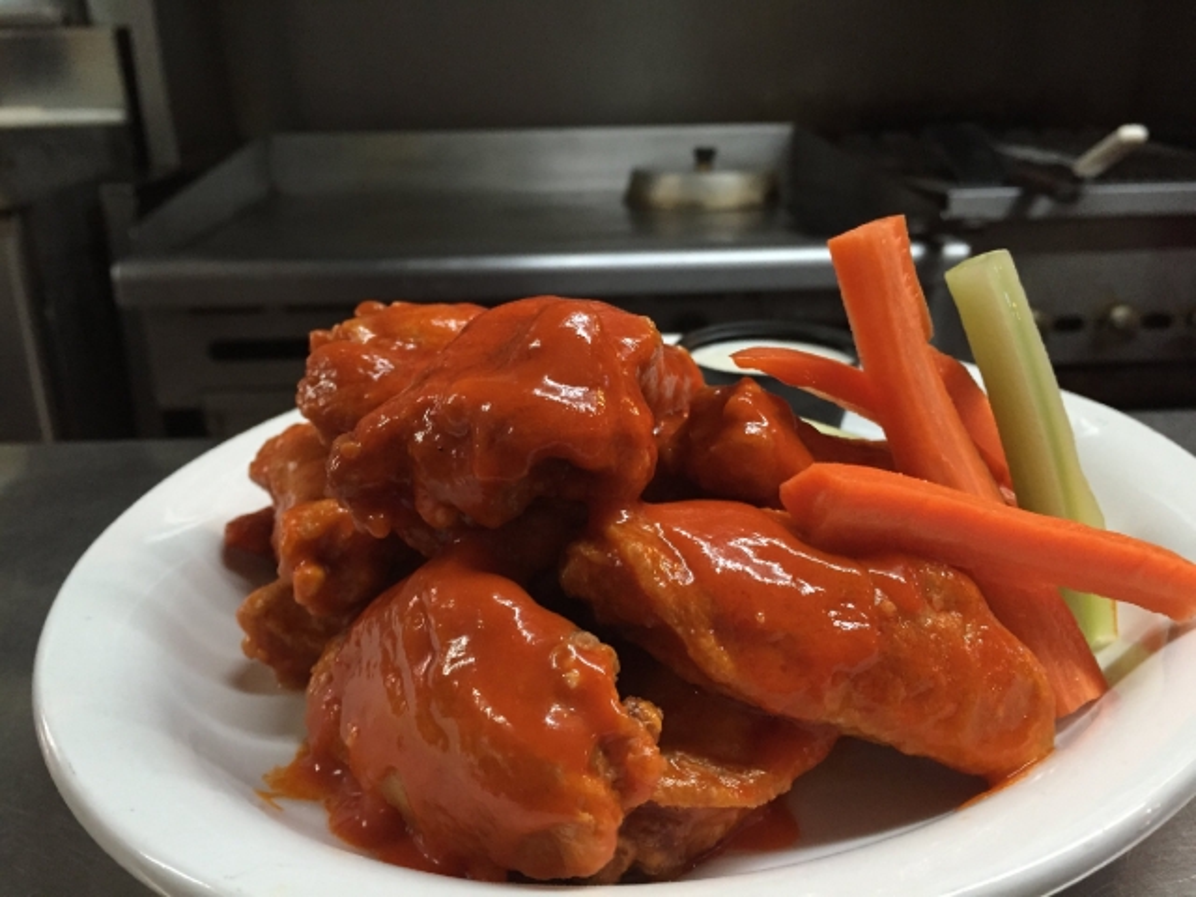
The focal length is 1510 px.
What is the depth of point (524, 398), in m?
0.255
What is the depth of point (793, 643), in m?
0.253
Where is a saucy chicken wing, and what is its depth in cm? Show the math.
Pixel: (817, 632)
Endpoints: (578, 542), (1053, 722)
Apparent span = sqrt((1053 - 578)**2 + (722 - 542)**2) = 508 px
Physical span ~ 8.7 cm
Depth = focal length * physical span / apparent span = 1510 * 8.7 / 508 = 25.9 cm
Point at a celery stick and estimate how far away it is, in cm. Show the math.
Pixel: (1030, 412)
Endpoints: (978, 258), (1105, 643)
Apparent span = sqrt((1105 - 978)**2 + (643 - 258)**2) = 405 px
Physical span ~ 8.3 cm
Depth = focal length * physical span / apparent span = 1510 * 8.3 / 405 = 30.9 cm
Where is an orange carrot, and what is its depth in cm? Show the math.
Pixel: (946, 436)
Endpoints: (845, 234), (1077, 705)
Apparent span = sqrt((1077 - 845)**2 + (705 - 234)**2) = 525 px
Physical span ~ 10.4 cm
Depth = focal length * physical span / apparent span = 1510 * 10.4 / 525 = 29.9 cm
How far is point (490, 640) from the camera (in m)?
0.248
